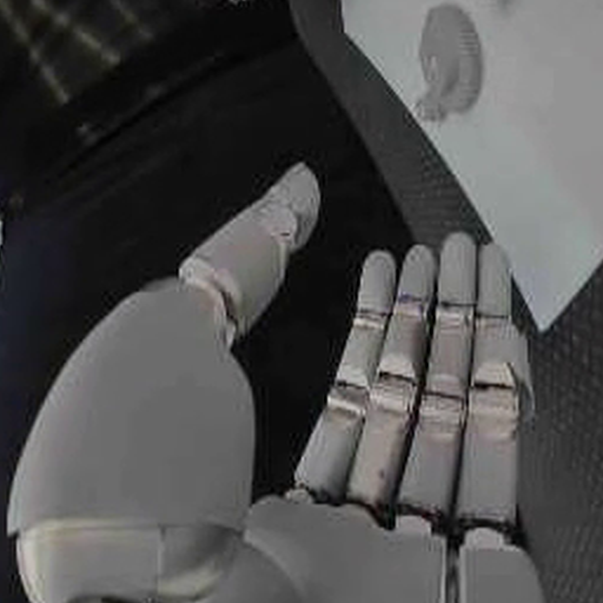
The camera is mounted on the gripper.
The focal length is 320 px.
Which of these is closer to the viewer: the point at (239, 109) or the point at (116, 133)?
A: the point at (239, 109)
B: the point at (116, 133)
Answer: A: the point at (239, 109)
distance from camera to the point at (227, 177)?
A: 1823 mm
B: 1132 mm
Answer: B: 1132 mm
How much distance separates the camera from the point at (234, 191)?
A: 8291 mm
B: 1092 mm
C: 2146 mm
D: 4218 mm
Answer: B: 1092 mm
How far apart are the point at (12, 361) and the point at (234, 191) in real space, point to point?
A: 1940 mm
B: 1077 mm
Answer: B: 1077 mm
